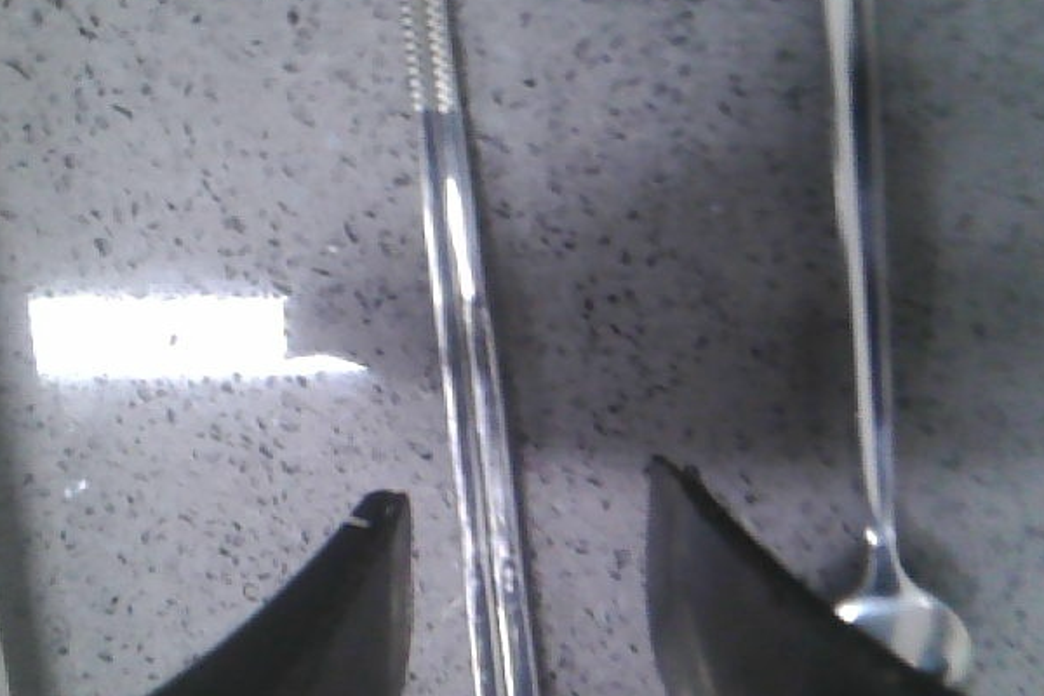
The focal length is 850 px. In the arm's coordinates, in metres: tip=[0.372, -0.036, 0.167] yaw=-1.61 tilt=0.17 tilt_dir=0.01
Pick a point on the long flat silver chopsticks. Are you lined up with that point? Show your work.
Long flat silver chopsticks: pixel (461, 354)
Spot straight below the gripper: (539, 431)
Offset right in the image: about -0.015 m
Offset up in the image: about 0.016 m
Image right, in the arm's axes = (cos(yaw), sin(yaw)) = (cos(-1.61), sin(-1.61)) = (-0.039, -0.999)
Image up, in the arm's axes = (-sin(yaw), cos(yaw)) = (0.999, -0.039)
Move = offset right * image right + offset up * image up = -0.015 * (-0.039, -0.999) + 0.016 * (0.999, -0.039) = (0.017, 0.014) m
Target = tip + move = (0.372, -0.036) + (0.017, 0.014) = (0.389, -0.022) m
Distance to move = sqrt(0.017^2 + 0.014^2) = 0.022 m
Lined up (within 0.02 m)? 0.022 >= 0.02, so no
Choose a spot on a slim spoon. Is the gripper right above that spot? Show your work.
Slim spoon: pixel (870, 317)
Spot straight below the gripper: (539, 431)
Offset right in the image: about 0.062 m
Offset up in the image: about 0.020 m
Image right, in the arm's axes = (cos(yaw), sin(yaw)) = (cos(-1.61), sin(-1.61)) = (-0.039, -0.999)
Image up, in the arm's axes = (-sin(yaw), cos(yaw)) = (0.999, -0.039)
Move = offset right * image right + offset up * image up = 0.062 * (-0.039, -0.999) + 0.020 * (0.999, -0.039) = (0.018, -0.063) m
Target = tip + move = (0.372, -0.036) + (0.018, -0.063) = (0.390, -0.099) m
Distance to move = sqrt(0.018^2 + (-0.063)^2) = 0.066 m
Lined up (within 0.02 m)? 0.066 >= 0.02, so no
